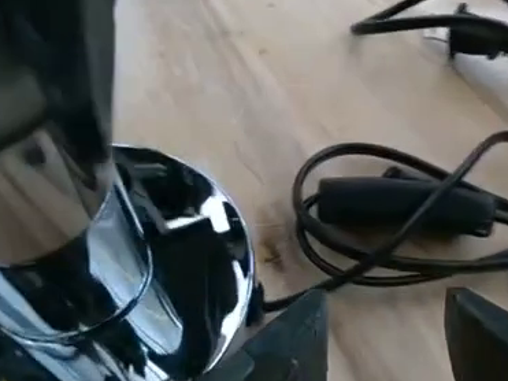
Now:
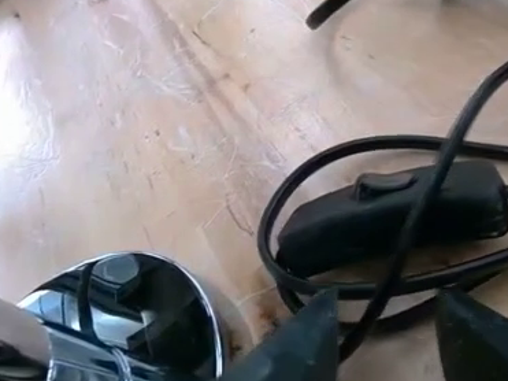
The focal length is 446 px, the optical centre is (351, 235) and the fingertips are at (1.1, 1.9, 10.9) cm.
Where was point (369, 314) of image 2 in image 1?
[356, 269]
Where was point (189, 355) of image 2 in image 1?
[217, 253]
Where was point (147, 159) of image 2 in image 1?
[148, 74]
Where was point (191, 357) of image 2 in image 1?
[217, 254]
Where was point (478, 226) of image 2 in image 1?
[457, 228]
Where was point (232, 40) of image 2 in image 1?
[248, 4]
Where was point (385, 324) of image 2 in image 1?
[371, 277]
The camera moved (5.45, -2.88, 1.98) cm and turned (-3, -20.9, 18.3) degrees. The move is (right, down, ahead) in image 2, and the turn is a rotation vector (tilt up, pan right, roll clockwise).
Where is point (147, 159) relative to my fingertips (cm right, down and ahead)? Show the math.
In image 1: (148, 74)
Lens distortion: small
With the camera's turn undone = (148, 74) rotated by (3, 20.9, -18.3) degrees = (280, 107)
Parallax in x = 280 - 147 = 133 px
Pixels from centre = 280 - 351 = -71 px
Depth = (focal length · move right - pixels from centre · move ahead) / parallax = (446 · 5.45 - (-71) · 1.98) / 133 = (2430.7 - (-140.58)) / 133 = 2571.28 / 133 = 19.3 cm
Right of the camera = (x - centre x) · depth / focal length = (147 - 351) · 19.3 / 446 = -8.8 cm
Down from the camera = (y - centre y) · depth / focal length = (159 - 235) · 19.3 / 446 = -3.3 cm
From the fingertips = (right, down, depth) - fingertips = (-8.8, -3.3, 19.3) - (1.1, 1.9, 10.9) = (-9.9, -5.2, 8.4) cm
If I closed now, would that point be between the fingertips? no
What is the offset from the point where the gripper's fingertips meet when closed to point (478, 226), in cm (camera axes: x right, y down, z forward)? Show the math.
In image 1: (457, 228)
Lens distortion: small
With the camera's turn undone = (457, 228) rotated by (3, 20.9, -18.3) degrees = (639, 134)
Parallax in x = 639 - 478 = 161 px
Pixels from centre = 639 - 351 = 288 px
Depth = (focal length · move right - pixels from centre · move ahead) / parallax = (446 · 5.45 - 288 · 1.98) / 161 = (2430.7 - 570.24) / 161 = 1860.46 / 161 = 11.6 cm
Right of the camera = (x - centre x) · depth / focal length = (478 - 351) · 11.6 / 446 = 3.3 cm
Down from the camera = (y - centre y) · depth / focal length = (226 - 235) · 11.6 / 446 = -0.2 cm
From the fingertips = (right, down, depth) - fingertips = (3.3, -0.2, 11.6) - (1.1, 1.9, 10.9) = (2.2, -2.1, 0.7) cm
If I closed now, would that point be between the fingertips? maybe
